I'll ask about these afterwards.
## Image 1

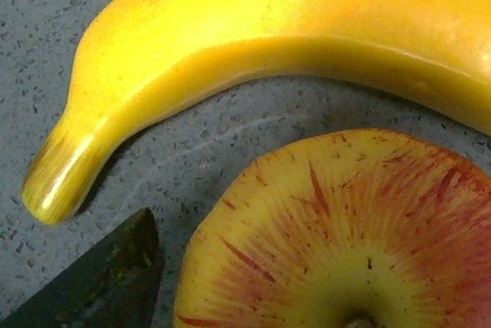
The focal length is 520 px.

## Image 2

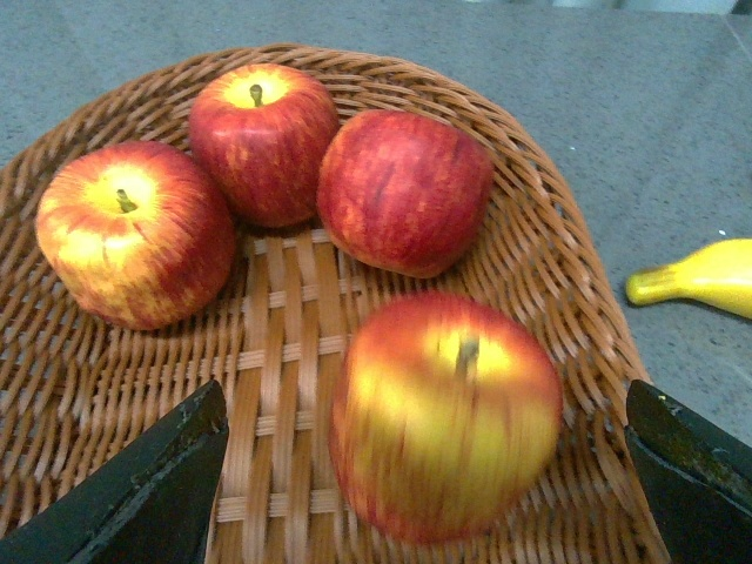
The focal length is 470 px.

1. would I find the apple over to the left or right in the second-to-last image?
Right
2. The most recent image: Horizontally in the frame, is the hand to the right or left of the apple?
Right
